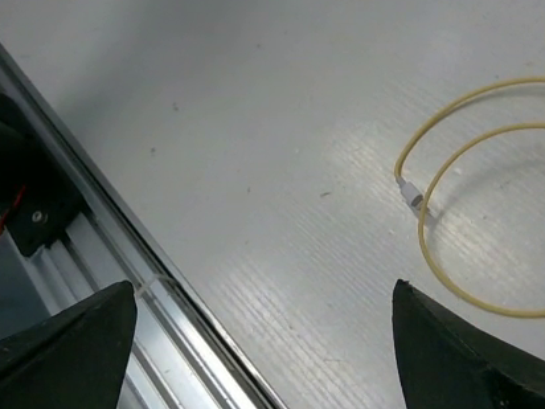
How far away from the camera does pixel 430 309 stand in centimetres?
11.6

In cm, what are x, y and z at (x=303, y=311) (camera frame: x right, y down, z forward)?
(1.9, 6.6, 31.7)

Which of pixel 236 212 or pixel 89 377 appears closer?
pixel 89 377

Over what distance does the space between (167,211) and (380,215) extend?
16.5cm

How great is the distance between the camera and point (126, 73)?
18.82 inches

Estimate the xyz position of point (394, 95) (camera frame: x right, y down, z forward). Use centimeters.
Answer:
(8.1, -7.1, 34.5)

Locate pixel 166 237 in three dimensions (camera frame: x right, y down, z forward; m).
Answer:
(-0.079, 0.025, 0.387)

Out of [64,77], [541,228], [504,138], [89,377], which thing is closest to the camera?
[89,377]

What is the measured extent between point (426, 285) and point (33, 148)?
366mm

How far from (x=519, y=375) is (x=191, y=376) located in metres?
0.285

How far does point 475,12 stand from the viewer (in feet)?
1.119

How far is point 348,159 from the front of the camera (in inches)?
13.49

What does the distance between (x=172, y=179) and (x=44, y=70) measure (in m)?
0.238

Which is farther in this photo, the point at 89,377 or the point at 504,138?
the point at 504,138

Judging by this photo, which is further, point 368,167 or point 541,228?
point 368,167

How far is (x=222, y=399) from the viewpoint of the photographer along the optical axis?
1.046 feet

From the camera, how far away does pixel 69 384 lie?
104 mm

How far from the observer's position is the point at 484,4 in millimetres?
340

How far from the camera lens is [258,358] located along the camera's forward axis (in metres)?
0.319

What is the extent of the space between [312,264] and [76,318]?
0.225 meters

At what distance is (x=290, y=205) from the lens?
349 mm

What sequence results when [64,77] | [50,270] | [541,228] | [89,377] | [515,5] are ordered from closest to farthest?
1. [89,377]
2. [541,228]
3. [515,5]
4. [50,270]
5. [64,77]

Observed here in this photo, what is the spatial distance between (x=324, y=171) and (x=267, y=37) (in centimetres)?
13.5
